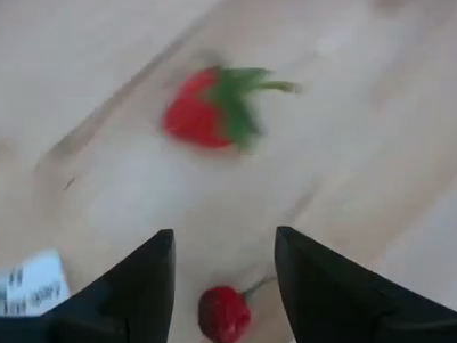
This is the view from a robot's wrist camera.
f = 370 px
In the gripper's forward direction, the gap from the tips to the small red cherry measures 18 mm.
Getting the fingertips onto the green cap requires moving 6 mm right, 34 mm up and 36 mm forward.
